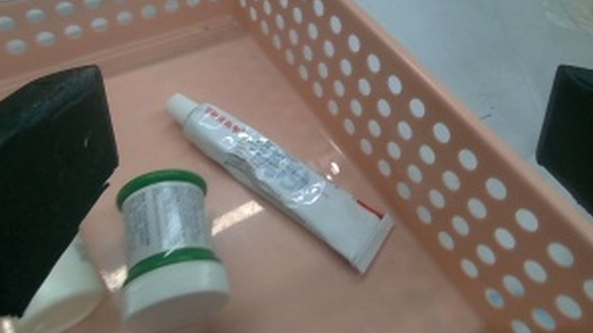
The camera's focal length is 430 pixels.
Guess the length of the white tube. 13.2 cm
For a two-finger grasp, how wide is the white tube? 2.5 cm
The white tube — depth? 21.6 cm
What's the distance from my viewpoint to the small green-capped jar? 16.0 cm
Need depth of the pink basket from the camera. 17.9 cm
